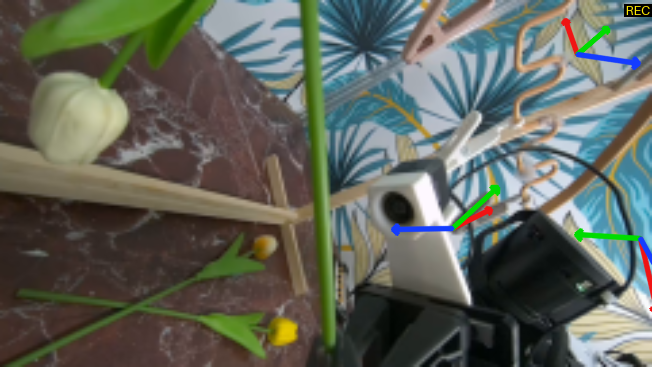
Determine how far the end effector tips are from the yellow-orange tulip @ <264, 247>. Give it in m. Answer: 0.35 m from the fingertips.
